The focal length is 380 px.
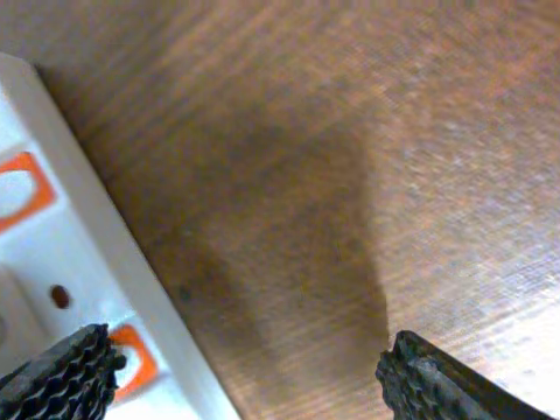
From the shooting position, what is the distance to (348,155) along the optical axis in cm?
10.2

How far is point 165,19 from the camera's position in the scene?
10.6cm

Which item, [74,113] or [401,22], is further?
[74,113]

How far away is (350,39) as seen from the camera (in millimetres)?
98

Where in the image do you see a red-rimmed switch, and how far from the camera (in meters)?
(133, 361), 0.097 meters

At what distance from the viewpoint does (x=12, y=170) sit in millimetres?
95

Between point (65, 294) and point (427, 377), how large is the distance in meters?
0.089

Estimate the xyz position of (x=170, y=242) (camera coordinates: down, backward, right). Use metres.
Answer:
(0.010, -0.115, -0.034)

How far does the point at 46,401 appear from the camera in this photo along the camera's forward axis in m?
0.065

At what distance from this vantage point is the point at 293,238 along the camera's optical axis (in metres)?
0.108

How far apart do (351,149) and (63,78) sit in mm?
92

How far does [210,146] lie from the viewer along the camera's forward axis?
0.356 feet

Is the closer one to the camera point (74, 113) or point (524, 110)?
point (524, 110)

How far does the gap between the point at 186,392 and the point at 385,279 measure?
0.062 m

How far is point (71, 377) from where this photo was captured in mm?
74

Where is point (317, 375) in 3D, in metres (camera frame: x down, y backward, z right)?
(0.048, -0.112, 0.011)
